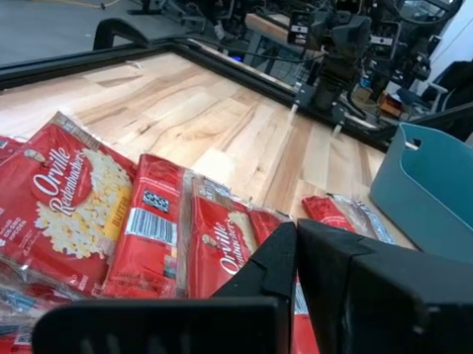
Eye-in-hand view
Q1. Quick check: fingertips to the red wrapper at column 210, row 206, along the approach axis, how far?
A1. 0.201 m

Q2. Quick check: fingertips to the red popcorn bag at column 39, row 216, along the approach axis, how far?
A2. 0.093 m

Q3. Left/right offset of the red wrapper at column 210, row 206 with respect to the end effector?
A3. 0.066 m left

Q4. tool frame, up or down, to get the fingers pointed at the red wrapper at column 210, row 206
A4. down

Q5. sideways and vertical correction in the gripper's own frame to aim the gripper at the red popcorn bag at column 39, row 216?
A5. 0.161 m left; 0.040 m down

